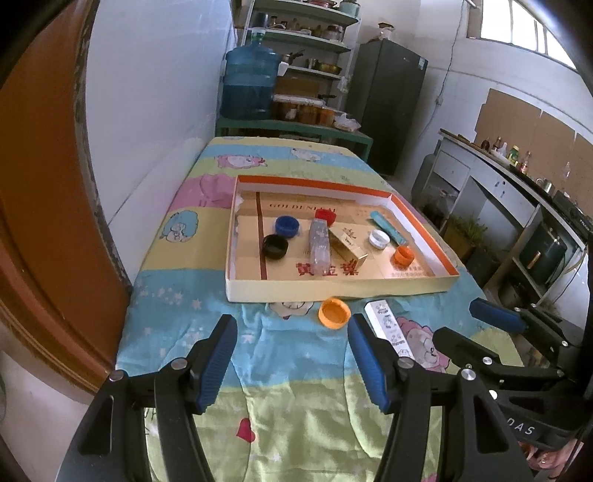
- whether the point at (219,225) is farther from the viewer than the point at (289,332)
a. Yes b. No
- a
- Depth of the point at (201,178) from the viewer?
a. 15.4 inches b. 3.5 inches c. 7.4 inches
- a
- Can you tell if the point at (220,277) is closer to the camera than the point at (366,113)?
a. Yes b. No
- a
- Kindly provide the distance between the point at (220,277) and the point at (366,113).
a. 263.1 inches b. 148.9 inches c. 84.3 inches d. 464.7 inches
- c
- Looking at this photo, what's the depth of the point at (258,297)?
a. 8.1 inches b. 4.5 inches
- a
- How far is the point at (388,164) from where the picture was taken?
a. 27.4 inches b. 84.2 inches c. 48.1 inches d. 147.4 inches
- b
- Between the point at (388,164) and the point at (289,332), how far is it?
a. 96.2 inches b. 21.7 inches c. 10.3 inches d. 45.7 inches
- a
